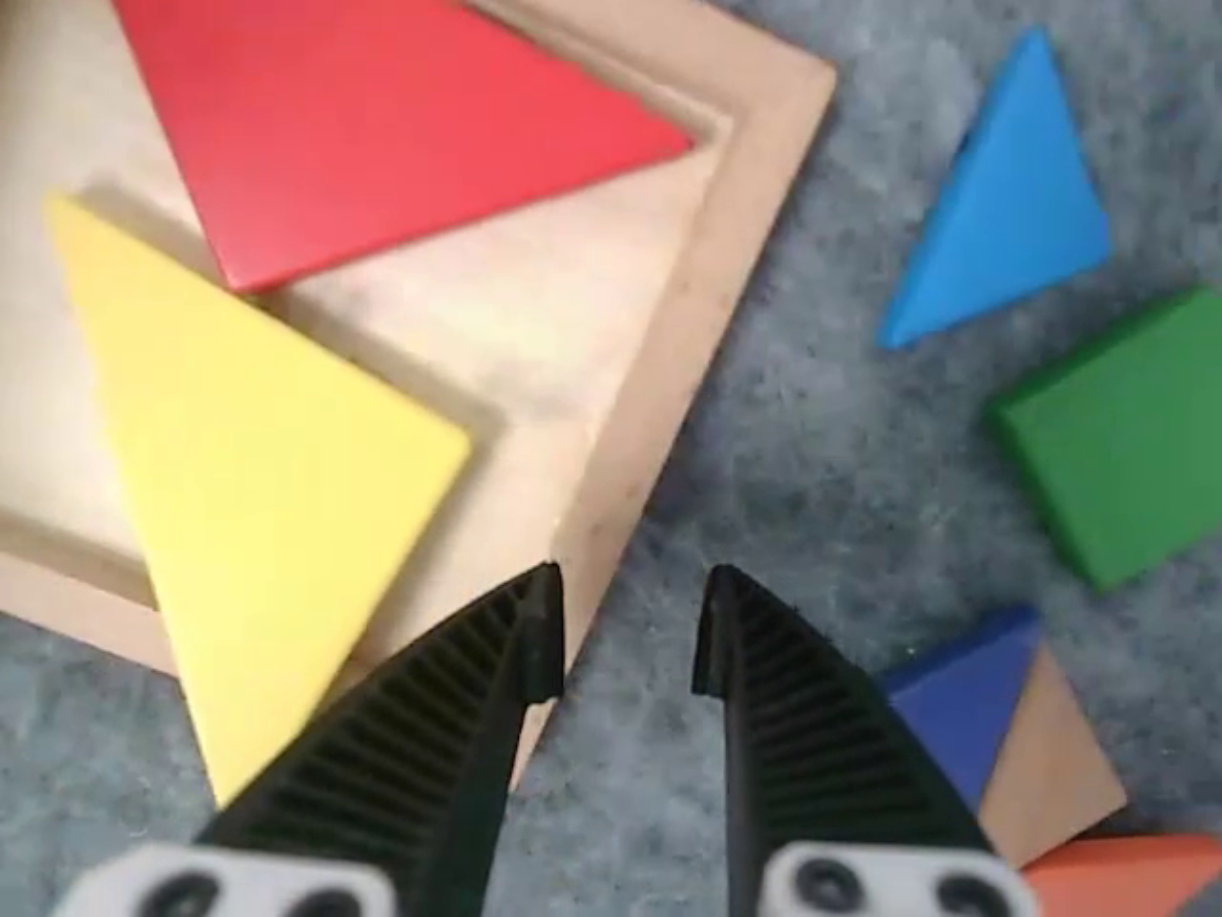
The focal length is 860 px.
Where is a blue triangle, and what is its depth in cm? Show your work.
Position in the image: (1003, 191)
Endpoints: (946, 180), (1108, 253)
Size in pixels = sqrt((1108 - 946)^2 + (253 - 180)^2) = 178 px
Physical size: about 2.5 cm
Depth = focal length * physical size / size in pixels = 860 * 2.5 / 178 = 12.1 cm
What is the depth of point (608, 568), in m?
0.135
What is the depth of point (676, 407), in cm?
12.9
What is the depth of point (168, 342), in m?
0.126
